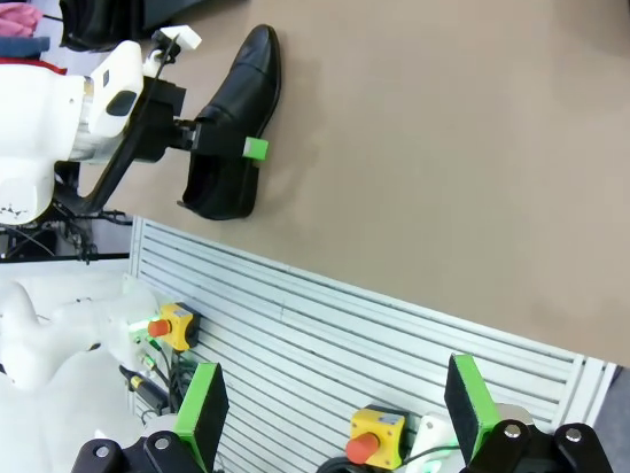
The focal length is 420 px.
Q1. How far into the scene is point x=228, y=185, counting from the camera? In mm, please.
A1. Estimated at 517 millimeters.

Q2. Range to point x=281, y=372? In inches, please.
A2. The camera is 28.6 inches from point x=281, y=372.

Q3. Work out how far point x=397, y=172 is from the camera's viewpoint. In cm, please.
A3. Point x=397, y=172 sits about 44.7 centimeters away.

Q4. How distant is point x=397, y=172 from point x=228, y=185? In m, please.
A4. The distance is about 0.211 meters.

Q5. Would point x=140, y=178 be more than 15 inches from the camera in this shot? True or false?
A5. true

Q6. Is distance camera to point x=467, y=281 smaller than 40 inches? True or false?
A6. true

